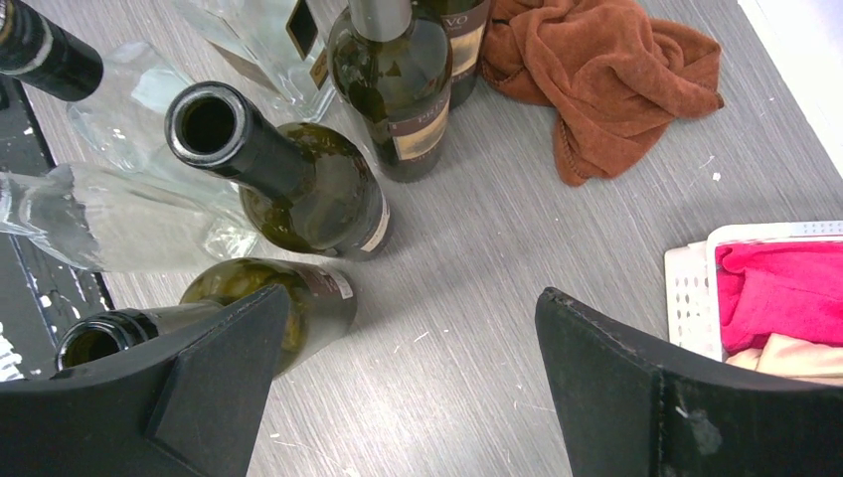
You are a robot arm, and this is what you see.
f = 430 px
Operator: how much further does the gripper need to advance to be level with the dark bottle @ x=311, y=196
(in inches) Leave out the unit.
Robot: 3.0
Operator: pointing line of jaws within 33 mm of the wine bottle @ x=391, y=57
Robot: Yes.
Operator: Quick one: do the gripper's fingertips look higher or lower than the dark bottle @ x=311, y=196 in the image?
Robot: Lower.
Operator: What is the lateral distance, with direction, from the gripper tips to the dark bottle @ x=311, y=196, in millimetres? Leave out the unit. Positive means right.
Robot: -50
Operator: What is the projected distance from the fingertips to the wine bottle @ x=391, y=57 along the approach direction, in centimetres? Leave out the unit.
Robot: 13.8
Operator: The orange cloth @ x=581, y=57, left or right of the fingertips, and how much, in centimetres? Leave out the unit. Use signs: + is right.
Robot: 15.2
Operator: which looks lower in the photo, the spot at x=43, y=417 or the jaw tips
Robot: The spot at x=43, y=417.
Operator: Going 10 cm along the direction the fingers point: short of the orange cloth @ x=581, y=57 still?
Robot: Yes.
